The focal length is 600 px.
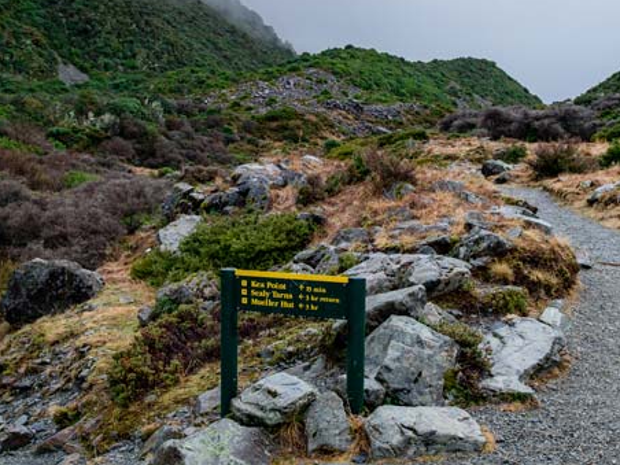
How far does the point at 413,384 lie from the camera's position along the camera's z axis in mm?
5087

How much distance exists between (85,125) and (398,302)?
2567 cm

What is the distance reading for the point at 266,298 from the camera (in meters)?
5.02

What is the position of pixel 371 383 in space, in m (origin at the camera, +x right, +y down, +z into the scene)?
(0.51, 1.26, 5.05)

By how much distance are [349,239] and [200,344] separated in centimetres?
311

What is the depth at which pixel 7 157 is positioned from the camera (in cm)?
1998

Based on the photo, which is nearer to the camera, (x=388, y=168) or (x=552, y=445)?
(x=552, y=445)

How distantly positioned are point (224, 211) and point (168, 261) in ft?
7.83

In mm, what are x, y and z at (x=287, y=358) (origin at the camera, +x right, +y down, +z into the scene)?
(-231, 1289, 6194)

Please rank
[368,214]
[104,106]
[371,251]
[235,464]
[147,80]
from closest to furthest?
[235,464]
[371,251]
[368,214]
[104,106]
[147,80]

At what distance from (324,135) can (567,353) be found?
33.0m

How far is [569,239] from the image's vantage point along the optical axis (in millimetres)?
11116

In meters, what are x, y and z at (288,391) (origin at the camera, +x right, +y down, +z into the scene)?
(-0.17, 1.31, 4.99)

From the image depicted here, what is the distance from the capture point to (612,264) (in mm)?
9453

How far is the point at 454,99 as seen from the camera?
61281 millimetres

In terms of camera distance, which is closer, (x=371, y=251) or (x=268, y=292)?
(x=268, y=292)

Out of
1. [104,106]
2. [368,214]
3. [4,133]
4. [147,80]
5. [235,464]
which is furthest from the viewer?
[147,80]

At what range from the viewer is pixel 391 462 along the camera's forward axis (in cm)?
433

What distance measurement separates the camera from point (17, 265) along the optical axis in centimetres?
1122

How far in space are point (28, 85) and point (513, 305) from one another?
124 feet

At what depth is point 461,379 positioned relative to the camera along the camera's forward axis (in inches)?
213

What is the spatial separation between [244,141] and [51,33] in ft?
83.1

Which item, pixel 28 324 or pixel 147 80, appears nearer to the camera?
pixel 28 324
